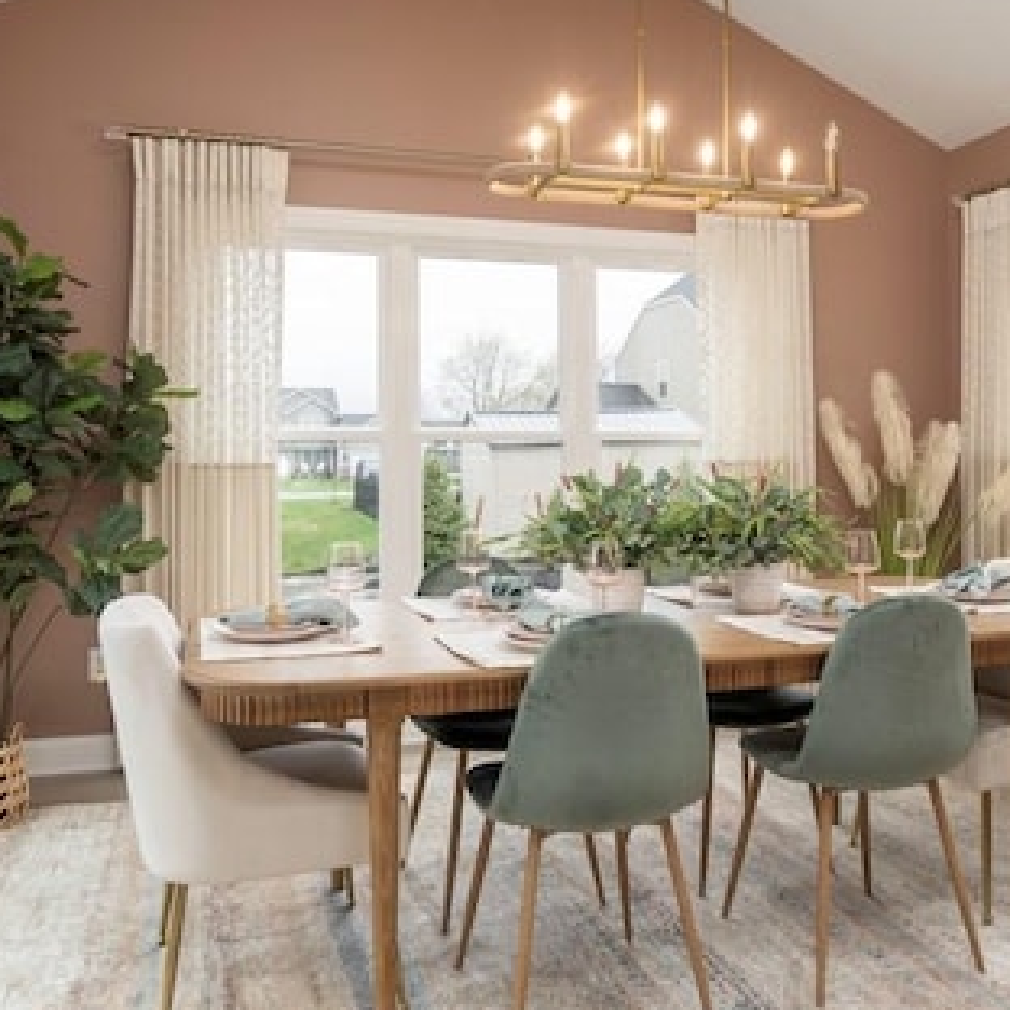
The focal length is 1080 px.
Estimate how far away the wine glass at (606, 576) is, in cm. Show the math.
Opposite edges: (605, 542), (595, 612)
True span ≈ 17.0 cm
Apparent span = sqrt((605 - 595)^2 + (612 - 542)^2) = 71 px
Depth = focal length * true span / apparent span = 1080 * 17.0 / 71 = 258.6 cm
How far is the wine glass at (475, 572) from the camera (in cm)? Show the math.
Opposite edges: (476, 531), (475, 605)
True span ≈ 19.1 cm
Apparent span = sqrt((476 - 475)^2 + (605 - 531)^2) = 74 px
Depth = focal length * true span / apparent span = 1080 * 19.1 / 74 = 278.8 cm
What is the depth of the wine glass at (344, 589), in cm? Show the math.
Opposite edges: (348, 541), (342, 637)
True span ≈ 23.0 cm
Apparent span = sqrt((348 - 342)^2 + (637 - 541)^2) = 96 px
Depth = focal length * true span / apparent span = 1080 * 23.0 / 96 = 258.8 cm
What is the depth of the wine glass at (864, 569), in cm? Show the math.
Opposite edges: (859, 526), (863, 603)
True span ≈ 19.3 cm
Apparent span = sqrt((863 - 859)^2 + (603 - 526)^2) = 77 px
Depth = focal length * true span / apparent span = 1080 * 19.3 / 77 = 270.7 cm
